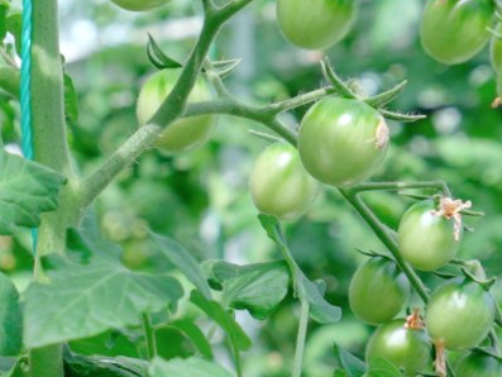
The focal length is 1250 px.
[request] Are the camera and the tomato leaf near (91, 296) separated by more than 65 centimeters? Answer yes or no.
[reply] no
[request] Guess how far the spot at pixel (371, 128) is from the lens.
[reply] 34.2 centimeters
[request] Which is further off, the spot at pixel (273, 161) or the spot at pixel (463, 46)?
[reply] the spot at pixel (273, 161)
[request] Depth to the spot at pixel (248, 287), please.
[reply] 38.7 centimeters
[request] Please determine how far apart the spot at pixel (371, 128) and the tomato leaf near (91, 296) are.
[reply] 9.2 centimeters
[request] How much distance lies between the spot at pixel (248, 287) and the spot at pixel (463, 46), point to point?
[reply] 10.5 centimeters
